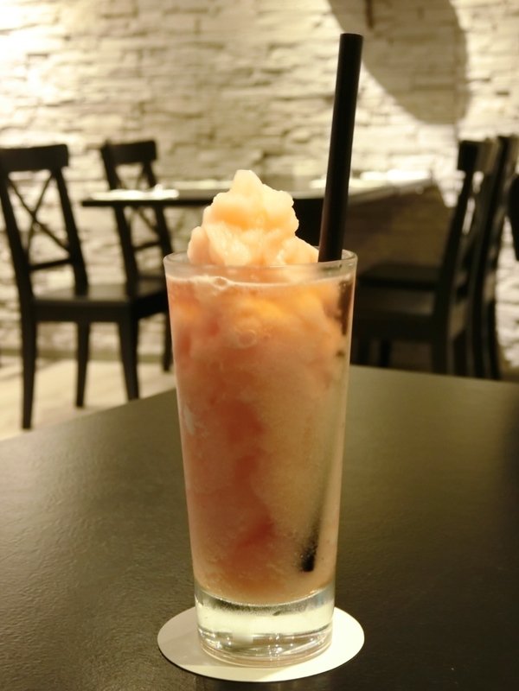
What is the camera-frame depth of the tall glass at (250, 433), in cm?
52.2
